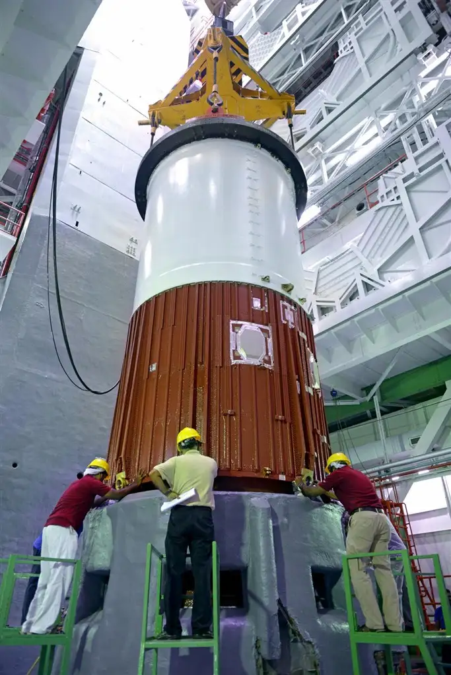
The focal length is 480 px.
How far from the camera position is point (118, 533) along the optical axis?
5176mm

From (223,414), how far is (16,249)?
636 cm

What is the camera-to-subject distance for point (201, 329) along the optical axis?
21.4 feet

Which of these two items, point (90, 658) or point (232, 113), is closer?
point (90, 658)

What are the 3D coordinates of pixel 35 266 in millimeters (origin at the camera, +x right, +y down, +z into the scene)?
(-3770, -1414, 9555)

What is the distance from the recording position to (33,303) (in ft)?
30.2

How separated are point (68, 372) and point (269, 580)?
5.92m

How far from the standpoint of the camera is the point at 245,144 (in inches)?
316

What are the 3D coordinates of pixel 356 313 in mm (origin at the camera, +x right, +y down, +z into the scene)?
(3172, -590, 11633)

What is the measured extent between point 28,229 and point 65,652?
7.78 metres

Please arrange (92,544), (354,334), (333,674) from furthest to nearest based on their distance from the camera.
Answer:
(354,334)
(92,544)
(333,674)

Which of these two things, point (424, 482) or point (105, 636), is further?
point (424, 482)

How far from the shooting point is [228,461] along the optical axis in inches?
222

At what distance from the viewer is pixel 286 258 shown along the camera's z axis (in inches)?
296

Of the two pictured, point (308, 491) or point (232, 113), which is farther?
point (232, 113)

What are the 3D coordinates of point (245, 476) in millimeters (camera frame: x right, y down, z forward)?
(236, 1597, 5551)

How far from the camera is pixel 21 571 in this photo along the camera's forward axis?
7289 millimetres

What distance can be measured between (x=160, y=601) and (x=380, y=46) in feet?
56.4

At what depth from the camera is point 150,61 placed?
14.4 meters

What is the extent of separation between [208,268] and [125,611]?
4335 mm

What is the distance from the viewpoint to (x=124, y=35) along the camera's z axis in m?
14.0

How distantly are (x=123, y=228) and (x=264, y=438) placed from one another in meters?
7.57

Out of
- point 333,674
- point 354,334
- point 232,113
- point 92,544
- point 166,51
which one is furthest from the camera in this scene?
point 166,51
